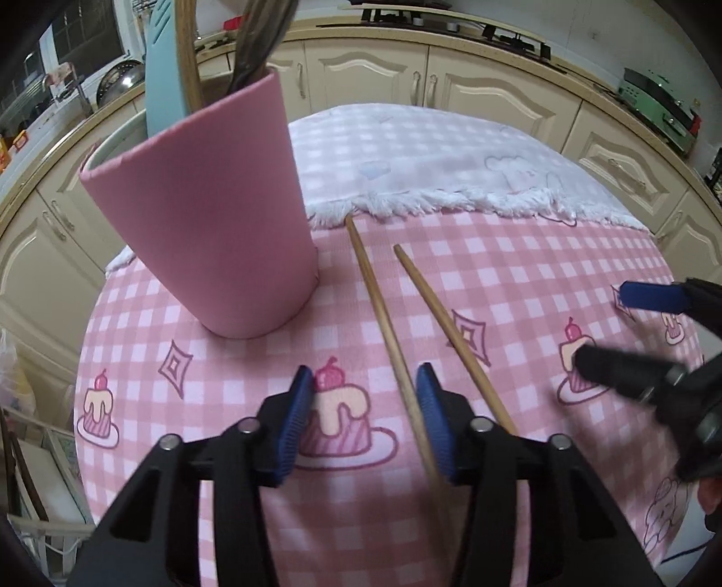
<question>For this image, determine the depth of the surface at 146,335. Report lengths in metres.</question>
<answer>About 0.133 metres</answer>
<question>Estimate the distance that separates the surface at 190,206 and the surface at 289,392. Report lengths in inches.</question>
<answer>About 2.9 inches</answer>
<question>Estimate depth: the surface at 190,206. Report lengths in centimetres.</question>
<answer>About 6.4 centimetres</answer>
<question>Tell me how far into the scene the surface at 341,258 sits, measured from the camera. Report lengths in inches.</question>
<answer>About 6.3 inches</answer>
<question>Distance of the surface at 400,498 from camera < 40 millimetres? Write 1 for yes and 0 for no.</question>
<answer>0</answer>
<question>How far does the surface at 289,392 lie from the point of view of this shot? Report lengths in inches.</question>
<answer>About 3.9 inches</answer>
